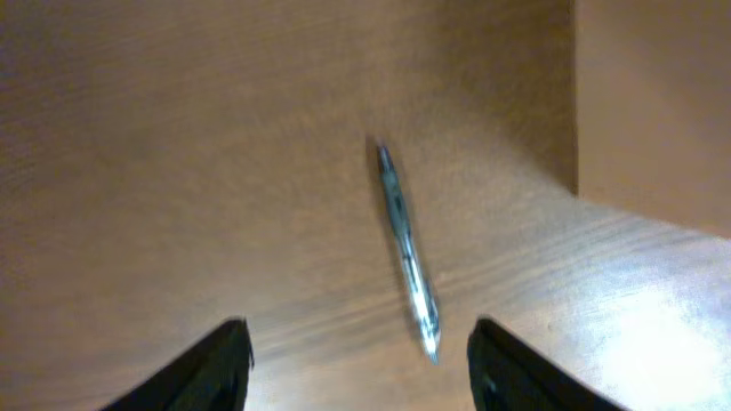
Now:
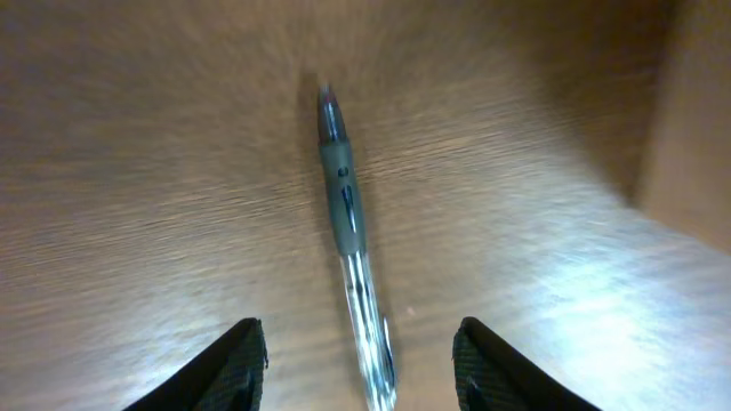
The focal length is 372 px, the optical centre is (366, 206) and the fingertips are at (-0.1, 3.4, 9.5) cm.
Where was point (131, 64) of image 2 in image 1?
[276, 142]
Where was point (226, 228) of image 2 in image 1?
[325, 230]
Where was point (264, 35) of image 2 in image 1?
[346, 120]
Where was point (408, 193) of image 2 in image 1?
[432, 198]
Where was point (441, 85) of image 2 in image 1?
[444, 135]
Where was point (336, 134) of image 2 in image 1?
[388, 168]
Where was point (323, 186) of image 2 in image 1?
[383, 198]
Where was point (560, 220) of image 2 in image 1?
[531, 208]
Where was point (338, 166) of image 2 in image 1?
[391, 185]
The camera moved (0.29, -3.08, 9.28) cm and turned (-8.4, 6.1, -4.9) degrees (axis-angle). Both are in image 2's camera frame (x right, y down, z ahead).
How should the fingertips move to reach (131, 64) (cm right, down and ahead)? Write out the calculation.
In image 1: (276, 142)
Lens distortion: small
Corrected for the turn = (276, 142) rotated by (8.4, -6.1, 4.9) degrees = (237, 71)
Parallax in x = 237 − 131 = 106 px
Pixels from centre = 237 − 366 = -129 px
Depth = (focal length × move right − pixels from centre × move ahead) ÷ parallax = (372 × 0.29 − (-129) × 9.28) ÷ 106 = (107.88 − (-1197.12)) ÷ 106 = 1305 ÷ 106 = 12.3 cm
Right of the camera = (x − centre x) × depth ÷ focal length = (131 − 366) × 12.3 ÷ 372 = -7.8 cm
Down from the camera = (y − centre y) × depth ÷ focal length = (64 − 206) × 12.3 ÷ 372 = -4.7 cm
Offset = (right, down, depth) − fingertips = (-7.8, -4.7, 12.3) − (-0.1, 3.4, 9.5) = (-7.7, -8.1, 2.8) cm
Between the fingers? no
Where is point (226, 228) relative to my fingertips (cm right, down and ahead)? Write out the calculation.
In image 1: (325, 230)
Lens distortion: small
Corrected for the turn = (325, 230) rotated by (8.4, -6.1, 4.9) degrees = (285, 170)
Parallax in x = 285 − 226 = 59 px
Pixels from centre = 285 − 366 = -81 px
Depth = (focal length × move right − pixels from centre × move ahead) ÷ parallax = (372 × 0.29 − (-81) × 9.28) ÷ 59 = (107.88 − (-751.68)) ÷ 59 = 859.56 ÷ 59 = 14.6 cm
Right of the camera = (x − centre x) × depth ÷ focal length = (226 − 366) × 14.6 ÷ 372 = -5.5 cm
Down from the camera = (y − centre y) × depth ÷ focal length = (228 − 206) × 14.6 ÷ 372 = 0.9 cm
Offset = (right, down, depth) − fingertips = (-5.5, 0.9, 14.6) − (-0.1, 3.4, 9.5) = (-5.4, -2.5, 5.1) cm
Between the fingers? no
